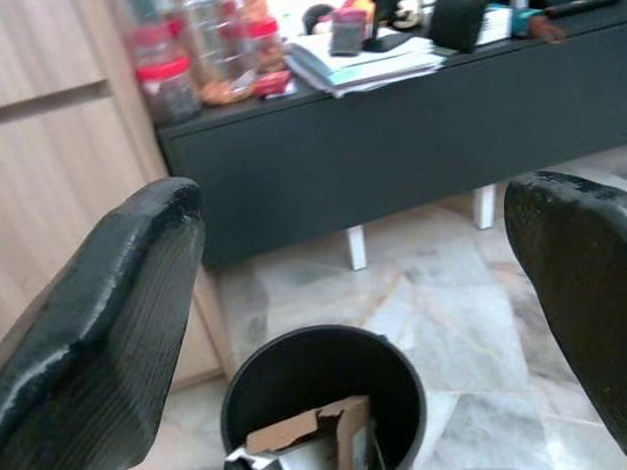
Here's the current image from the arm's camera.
Operator: Looking at this photo, what's the depth of the bin at pixel x=322, y=388?
Robot: 0.871 m
Operator: In this picture, how far from the camera is the surface at x=537, y=238?
Robot: 0.091 m
Operator: From where this photo was taken, how far away is the surface at x=282, y=224?
Robot: 1.031 m
Operator: Can you tell how far the surface at x=149, y=203 is from the camera?
Robot: 0.075 m
Operator: how far away is the surface at x=372, y=111 from the camera in this shot
Robot: 0.953 m
Operator: What's the camera depth reading for the surface at x=316, y=34?
Robot: 1.120 m
Operator: Please tell me the depth of the surface at x=295, y=69 as seen from the camera.
Robot: 1.046 m
